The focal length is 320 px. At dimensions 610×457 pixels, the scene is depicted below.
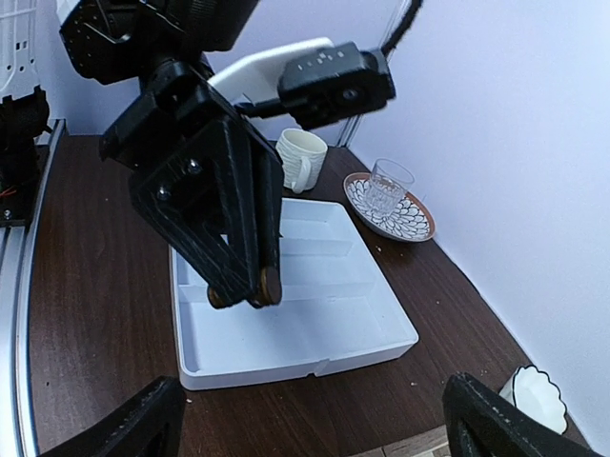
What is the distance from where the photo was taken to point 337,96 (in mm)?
151

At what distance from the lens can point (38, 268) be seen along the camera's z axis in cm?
28.4

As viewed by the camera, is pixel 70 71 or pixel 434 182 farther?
pixel 434 182

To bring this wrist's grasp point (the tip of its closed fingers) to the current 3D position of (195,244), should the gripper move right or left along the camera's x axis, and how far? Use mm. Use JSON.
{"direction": "left", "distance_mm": 52}

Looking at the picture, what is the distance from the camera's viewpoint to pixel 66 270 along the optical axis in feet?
0.987

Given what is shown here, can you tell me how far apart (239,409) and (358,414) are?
130mm

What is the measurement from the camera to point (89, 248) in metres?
0.338

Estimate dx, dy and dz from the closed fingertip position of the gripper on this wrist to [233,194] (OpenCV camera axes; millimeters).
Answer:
(-33, -67, 39)

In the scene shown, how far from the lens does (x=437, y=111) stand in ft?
2.172

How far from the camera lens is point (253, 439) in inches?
10.02

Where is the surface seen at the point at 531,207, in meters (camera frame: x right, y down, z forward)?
(0.413, -0.035, 0.505)

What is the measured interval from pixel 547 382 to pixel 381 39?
84.6 cm

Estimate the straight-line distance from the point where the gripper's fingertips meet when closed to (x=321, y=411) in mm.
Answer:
251

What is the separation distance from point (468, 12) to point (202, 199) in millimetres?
734

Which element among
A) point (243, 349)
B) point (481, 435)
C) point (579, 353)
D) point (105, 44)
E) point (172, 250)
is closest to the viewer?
point (481, 435)

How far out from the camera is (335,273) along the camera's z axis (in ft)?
1.523

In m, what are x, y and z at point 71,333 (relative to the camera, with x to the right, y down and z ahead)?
(-0.241, 0.110, 0.255)

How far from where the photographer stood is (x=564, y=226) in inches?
17.81

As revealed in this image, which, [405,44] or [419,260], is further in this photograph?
[405,44]

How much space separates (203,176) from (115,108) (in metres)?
0.584

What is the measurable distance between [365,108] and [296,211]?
36.2cm

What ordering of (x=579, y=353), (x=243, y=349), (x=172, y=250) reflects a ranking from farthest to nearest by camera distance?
(x=579, y=353) → (x=172, y=250) → (x=243, y=349)

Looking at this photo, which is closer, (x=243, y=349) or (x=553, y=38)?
(x=243, y=349)

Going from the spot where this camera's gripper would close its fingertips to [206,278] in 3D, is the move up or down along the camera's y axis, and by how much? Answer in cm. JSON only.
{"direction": "up", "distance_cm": 3.2}

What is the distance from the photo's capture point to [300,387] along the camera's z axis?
1.033 ft

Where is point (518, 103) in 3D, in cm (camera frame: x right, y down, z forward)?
(40.3, -23.7, 50.6)

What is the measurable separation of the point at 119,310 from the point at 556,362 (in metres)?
0.707
